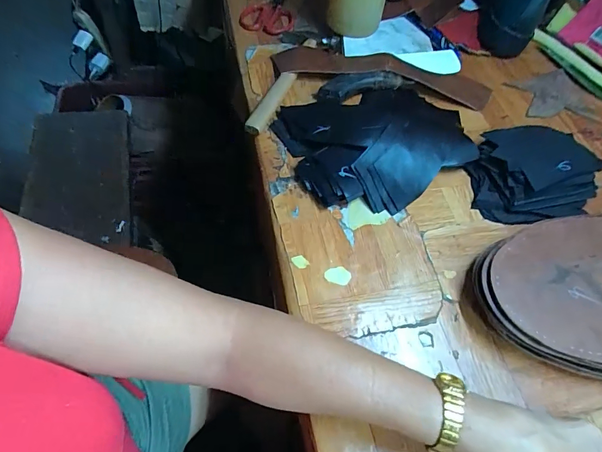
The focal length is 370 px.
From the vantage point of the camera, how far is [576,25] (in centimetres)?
75.3

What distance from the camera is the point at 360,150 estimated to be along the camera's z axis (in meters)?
0.47

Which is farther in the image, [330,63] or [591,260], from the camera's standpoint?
[330,63]

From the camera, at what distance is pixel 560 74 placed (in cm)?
63.2

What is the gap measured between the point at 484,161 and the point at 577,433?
31.1cm

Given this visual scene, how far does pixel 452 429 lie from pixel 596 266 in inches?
10.33

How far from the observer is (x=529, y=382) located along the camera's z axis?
1.194 feet

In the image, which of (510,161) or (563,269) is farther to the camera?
(510,161)

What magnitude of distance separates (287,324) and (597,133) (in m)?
0.57

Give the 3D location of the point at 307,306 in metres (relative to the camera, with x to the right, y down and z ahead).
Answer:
(0.007, 0.082, 0.380)

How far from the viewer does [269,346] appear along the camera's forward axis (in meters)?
0.29

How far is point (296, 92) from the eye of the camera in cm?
56.1

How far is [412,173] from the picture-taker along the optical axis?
1.536ft

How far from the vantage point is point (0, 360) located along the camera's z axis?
194 millimetres

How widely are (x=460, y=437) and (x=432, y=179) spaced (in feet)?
1.01

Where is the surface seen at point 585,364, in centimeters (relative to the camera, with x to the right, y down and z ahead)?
(26.2, 12.7, 34.3)

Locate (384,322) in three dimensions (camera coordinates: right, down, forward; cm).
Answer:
(8.4, 9.8, 37.9)

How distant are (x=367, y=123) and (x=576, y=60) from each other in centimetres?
45.3

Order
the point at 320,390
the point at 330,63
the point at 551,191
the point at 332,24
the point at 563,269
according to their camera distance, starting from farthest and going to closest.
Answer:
the point at 332,24 → the point at 330,63 → the point at 551,191 → the point at 563,269 → the point at 320,390

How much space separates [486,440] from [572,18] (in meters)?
0.86

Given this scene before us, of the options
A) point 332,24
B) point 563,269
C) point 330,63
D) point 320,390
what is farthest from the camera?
point 332,24

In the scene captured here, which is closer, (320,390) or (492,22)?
(320,390)

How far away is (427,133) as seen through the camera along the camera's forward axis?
50.6 cm
